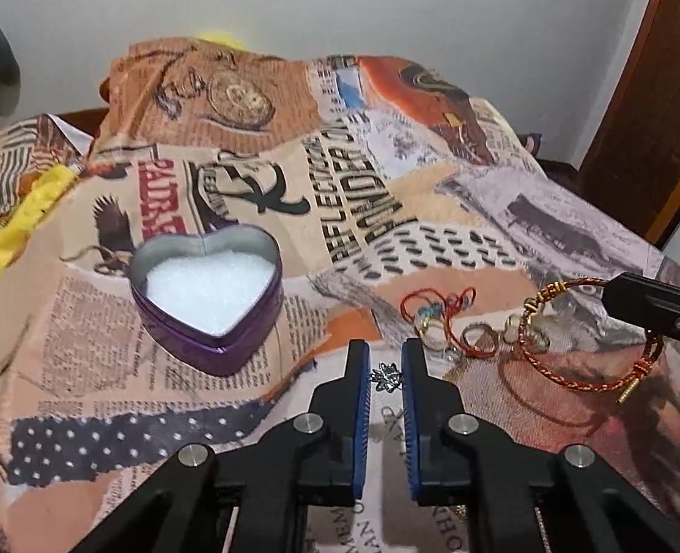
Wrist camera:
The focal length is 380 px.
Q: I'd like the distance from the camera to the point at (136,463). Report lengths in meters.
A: Around 0.151 m.
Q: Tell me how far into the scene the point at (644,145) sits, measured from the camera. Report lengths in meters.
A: Depth: 1.424 m.
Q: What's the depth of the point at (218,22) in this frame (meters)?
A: That's 1.116 m.
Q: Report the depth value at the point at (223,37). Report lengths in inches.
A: 45.8 in, roughly.
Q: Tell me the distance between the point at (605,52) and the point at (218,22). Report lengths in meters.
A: About 2.007 m, straight-line.
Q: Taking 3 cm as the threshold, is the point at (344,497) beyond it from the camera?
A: Yes.
